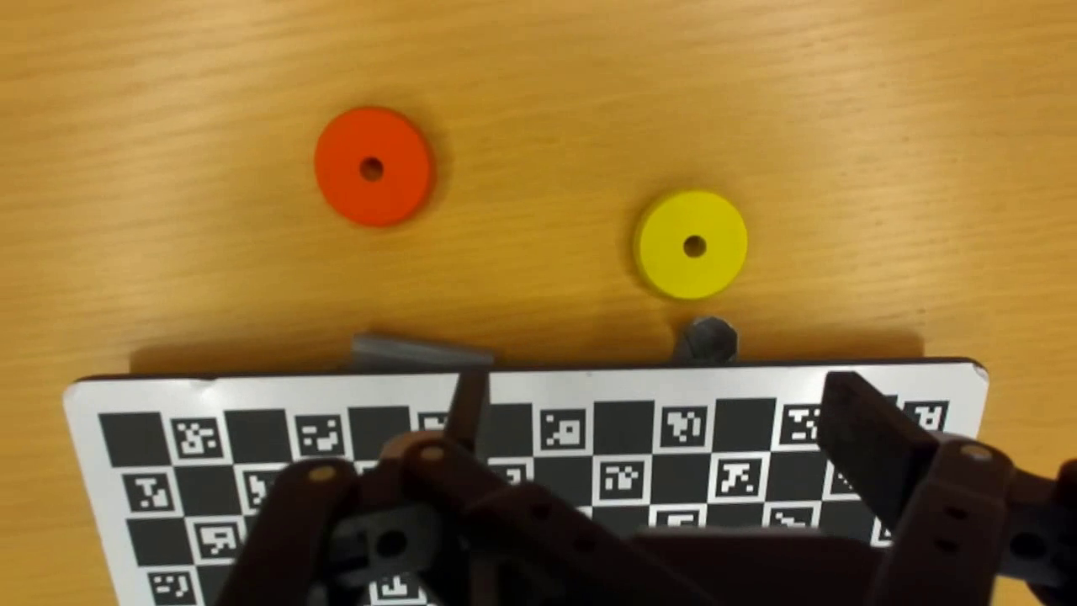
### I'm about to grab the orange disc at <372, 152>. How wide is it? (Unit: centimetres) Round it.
It's about 4 centimetres across.

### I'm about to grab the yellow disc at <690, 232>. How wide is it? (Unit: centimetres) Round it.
It's about 4 centimetres across.

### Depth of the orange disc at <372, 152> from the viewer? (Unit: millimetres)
It's roughly 191 millimetres from the lens.

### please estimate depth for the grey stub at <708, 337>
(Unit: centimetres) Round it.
Depth: 21 centimetres.

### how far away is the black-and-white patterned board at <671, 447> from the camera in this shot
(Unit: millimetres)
I'd say 208 millimetres.

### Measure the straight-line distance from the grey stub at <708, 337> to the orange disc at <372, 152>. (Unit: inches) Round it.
About 5 inches, straight-line.

